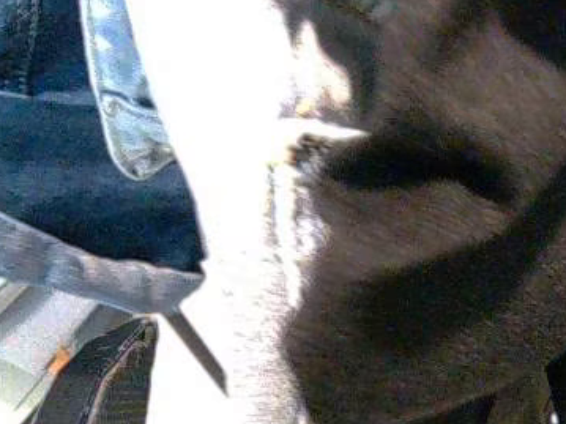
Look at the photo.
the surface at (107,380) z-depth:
8.6 cm.
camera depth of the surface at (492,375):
8.7 cm.
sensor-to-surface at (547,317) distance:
8.2 cm.
